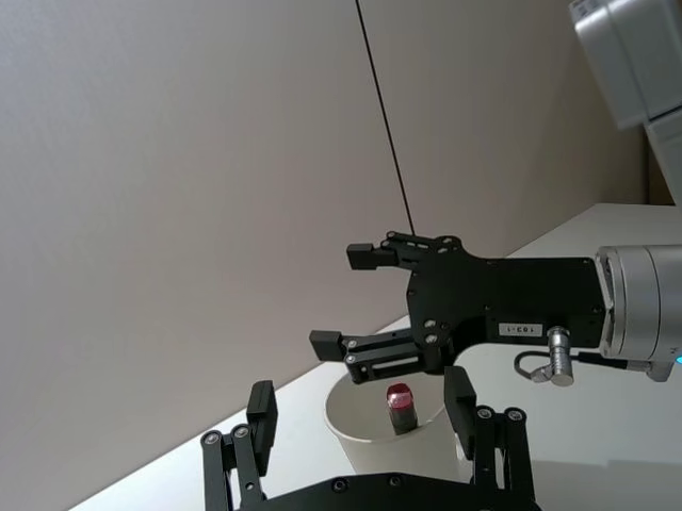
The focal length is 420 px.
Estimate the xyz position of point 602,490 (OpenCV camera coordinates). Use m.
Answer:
(0.183, 0.170, 0.293)

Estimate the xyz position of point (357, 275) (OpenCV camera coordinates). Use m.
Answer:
(0.020, 0.034, 0.559)

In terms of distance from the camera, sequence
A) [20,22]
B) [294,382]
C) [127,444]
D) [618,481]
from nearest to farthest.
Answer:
[618,481], [20,22], [127,444], [294,382]

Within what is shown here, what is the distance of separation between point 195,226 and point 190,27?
0.199 meters

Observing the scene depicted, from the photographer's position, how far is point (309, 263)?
0.522 m

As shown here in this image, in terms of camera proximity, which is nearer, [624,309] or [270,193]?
[624,309]

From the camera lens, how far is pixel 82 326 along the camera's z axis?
0.409m

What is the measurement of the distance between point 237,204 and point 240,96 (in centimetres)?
11.6

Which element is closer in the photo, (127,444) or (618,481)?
(618,481)

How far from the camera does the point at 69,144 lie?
1.245 ft

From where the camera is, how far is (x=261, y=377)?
0.515m

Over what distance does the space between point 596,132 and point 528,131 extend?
17.9 centimetres

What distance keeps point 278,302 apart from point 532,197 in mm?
462

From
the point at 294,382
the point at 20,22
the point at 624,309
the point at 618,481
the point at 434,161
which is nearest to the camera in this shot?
the point at 624,309

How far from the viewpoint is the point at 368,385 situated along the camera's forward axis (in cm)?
32.4

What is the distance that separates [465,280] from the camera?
218 millimetres

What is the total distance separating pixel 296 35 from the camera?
1.526 ft

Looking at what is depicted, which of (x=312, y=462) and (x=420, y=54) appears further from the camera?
(x=420, y=54)

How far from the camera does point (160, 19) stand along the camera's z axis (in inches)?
15.68

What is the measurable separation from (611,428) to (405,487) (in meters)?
0.305

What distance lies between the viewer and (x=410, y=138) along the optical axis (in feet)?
1.848

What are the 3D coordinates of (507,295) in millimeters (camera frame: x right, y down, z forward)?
(81, 22, 205)

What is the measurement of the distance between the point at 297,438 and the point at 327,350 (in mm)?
248
